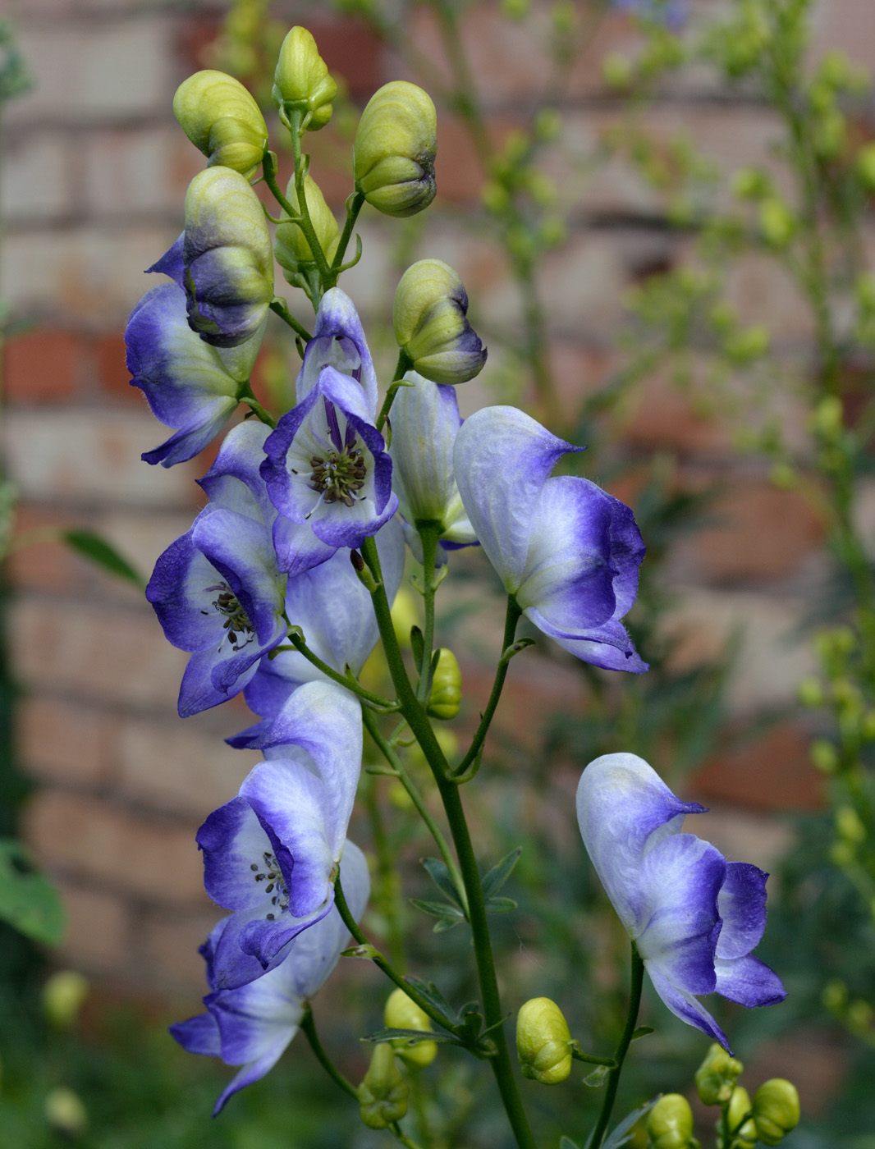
Input: How far should the jaws open to grab the green flower bud seen at (396, 149) in cm?
Output: roughly 1.1 centimeters
Input: Which object is bigger overall: the green flower bud seen at (396, 149) or the drooping flower seen at (283, 833)?
Output: the drooping flower
Input: How long is the thick green stem seen at (497, 688) at its longest point in cm?
Output: roughly 2.4 centimeters
